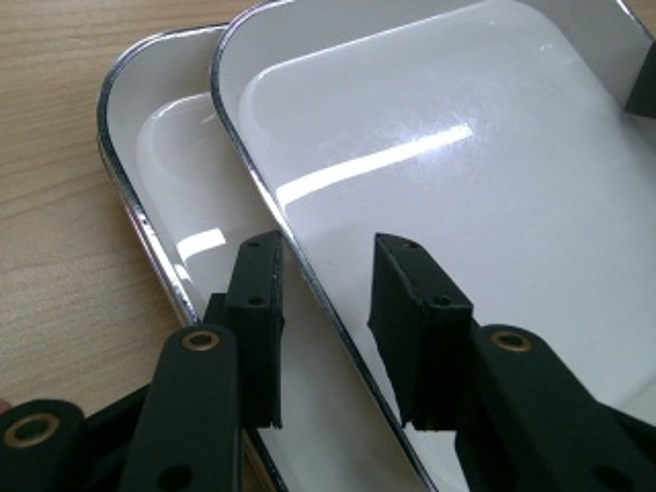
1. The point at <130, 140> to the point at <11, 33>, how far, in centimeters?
5.7 centimeters
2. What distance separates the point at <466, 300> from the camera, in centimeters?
7.6 centimeters
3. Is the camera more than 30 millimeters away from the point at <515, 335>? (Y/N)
Y
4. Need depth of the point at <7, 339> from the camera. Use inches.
3.7 inches
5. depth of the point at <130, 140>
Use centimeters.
10.5 centimeters
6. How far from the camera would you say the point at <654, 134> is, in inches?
7.2 inches
